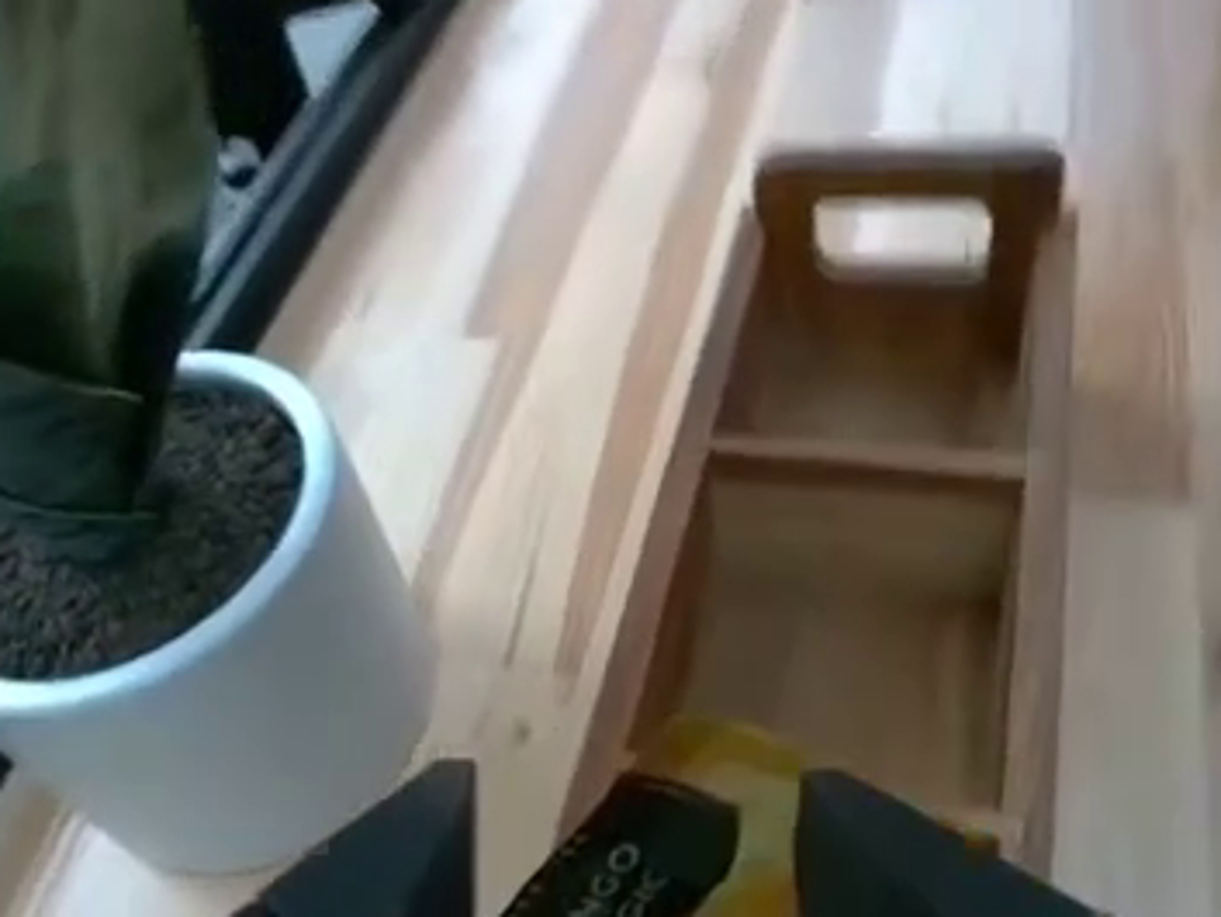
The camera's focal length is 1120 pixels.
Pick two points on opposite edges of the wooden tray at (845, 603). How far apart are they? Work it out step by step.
Real size ≈ 7.7 cm
Opposite edges: (689, 421), (1058, 513)
Size in the image = √((1058 − 689)² + (513 − 421)²) = 380 px
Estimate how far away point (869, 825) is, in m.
0.090
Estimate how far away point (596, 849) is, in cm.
18.6
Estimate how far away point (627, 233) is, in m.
0.370
